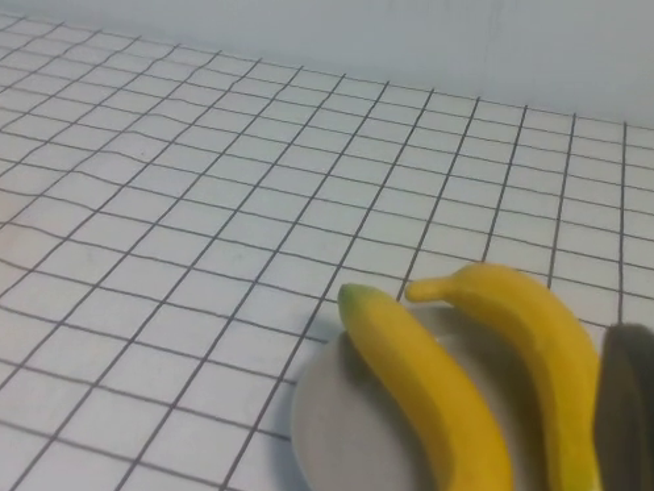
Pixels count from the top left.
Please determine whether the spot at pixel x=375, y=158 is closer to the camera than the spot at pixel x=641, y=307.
No.

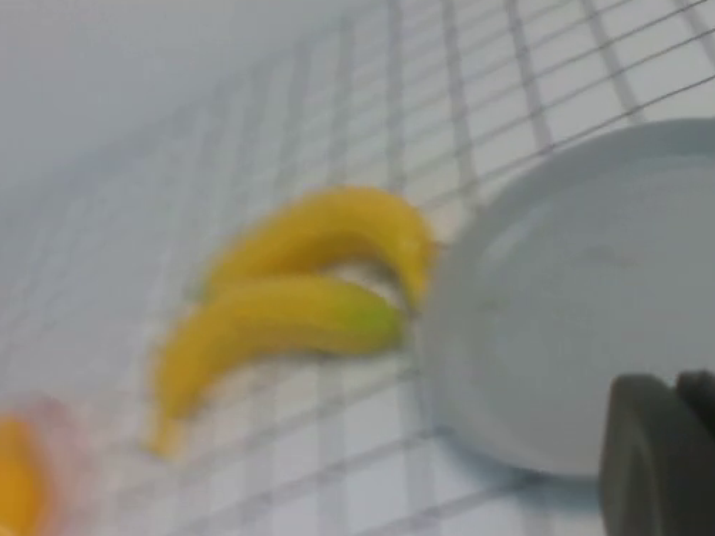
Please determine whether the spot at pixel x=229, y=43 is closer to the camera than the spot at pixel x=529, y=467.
No.

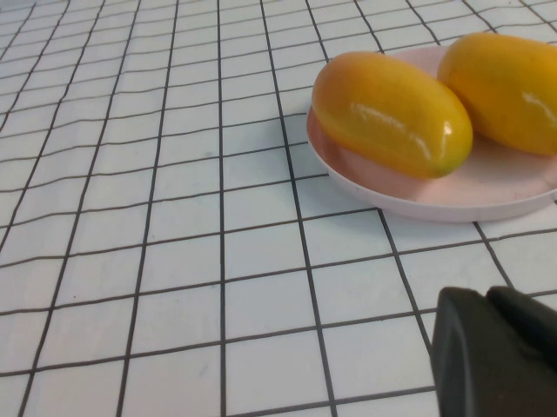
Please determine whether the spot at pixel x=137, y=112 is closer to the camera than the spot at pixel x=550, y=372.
No.

